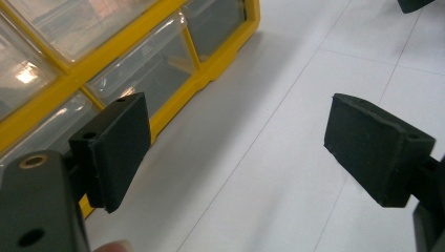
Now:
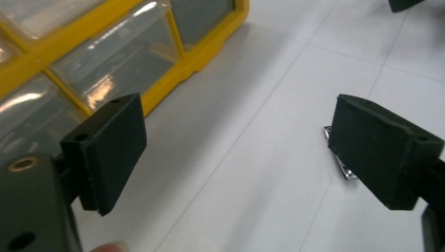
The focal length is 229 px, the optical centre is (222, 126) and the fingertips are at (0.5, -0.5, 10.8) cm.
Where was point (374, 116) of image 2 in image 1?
[368, 114]
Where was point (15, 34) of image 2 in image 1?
[58, 58]
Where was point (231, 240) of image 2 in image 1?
[248, 239]
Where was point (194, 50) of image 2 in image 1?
[209, 61]
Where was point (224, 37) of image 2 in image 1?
[237, 46]
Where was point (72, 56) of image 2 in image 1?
[103, 74]
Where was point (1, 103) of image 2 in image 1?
[46, 120]
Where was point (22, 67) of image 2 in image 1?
[64, 87]
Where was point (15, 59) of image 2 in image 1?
[58, 80]
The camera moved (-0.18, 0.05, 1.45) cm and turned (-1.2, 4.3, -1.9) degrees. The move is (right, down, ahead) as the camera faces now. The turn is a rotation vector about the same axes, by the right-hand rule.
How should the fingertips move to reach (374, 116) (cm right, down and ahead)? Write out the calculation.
Same point in image 1: (368, 114)
Lens distortion: small
Without the rotation = (368, 114) rotated by (1.2, -4.3, 1.9) degrees = (345, 114)
Shift in x = 345 − 374 = -29 px
Pixels from centre = 345 − 222 = 123 px
Depth = (focal length × move right − pixels from centre × move ahead) ÷ shift = (229 × (-0.18) − 123 × 1.45) ÷ (-29) = (-41.22 − 178.35) ÷ (-29) = -219.57 ÷ (-29) = 7.6 cm
Right of the camera = (x − centre x) × depth ÷ focal length = (374 − 222) × 7.6 ÷ 229 = 5.0 cm
Down from the camera = (y − centre y) × depth ÷ focal length = (116 − 126) × 7.6 ÷ 229 = -0.3 cm
Offset = (right, down, depth) − fingertips = (5.0, -0.3, 7.6) − (0.5, -0.5, 10.8) = (4.5, 0.2, -3.2) cm
Is that point where the fingertips would close? maybe
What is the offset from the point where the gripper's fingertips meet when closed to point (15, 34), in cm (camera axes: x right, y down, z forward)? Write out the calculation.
Same point in image 1: (58, 58)
Lens distortion: small
Without the rotation = (58, 58) rotated by (1.2, -4.3, 1.9) degrees = (32, 42)
Shift in x = 32 − 15 = 17 px
Pixels from centre = 32 − 222 = -190 px
Depth = (focal length × move right − pixels from centre × move ahead) ÷ shift = (229 × (-0.18) − (-190) × 1.45) ÷ 17 = (-41.22 − (-275.5)) ÷ 17 = 234.28 ÷ 17 = 13.8 cm
Right of the camera = (x − centre x) × depth ÷ focal length = (15 − 222) × 13.8 ÷ 229 = -12.5 cm
Down from the camera = (y − centre y) × depth ÷ focal length = (34 − 126) × 13.8 ÷ 229 = -5.5 cm
Offset = (right, down, depth) − fingertips = (-12.5, -5.5, 13.8) − (0.5, -0.5, 10.8) = (-13.0, -5.0, 3.0) cm
Is that point where the fingertips would close? no
